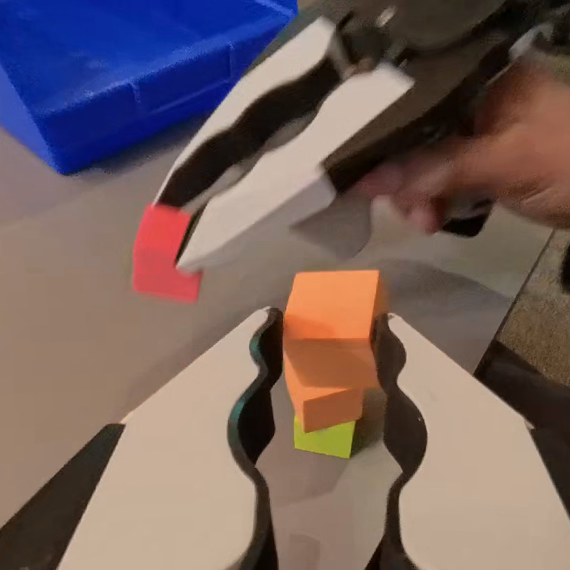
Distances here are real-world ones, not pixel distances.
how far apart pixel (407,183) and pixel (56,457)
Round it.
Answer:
Somewhere around 19cm.
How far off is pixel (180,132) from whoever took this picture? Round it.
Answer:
It's roughly 42cm from the lens.
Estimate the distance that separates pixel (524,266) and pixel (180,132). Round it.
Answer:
Roughly 25cm.
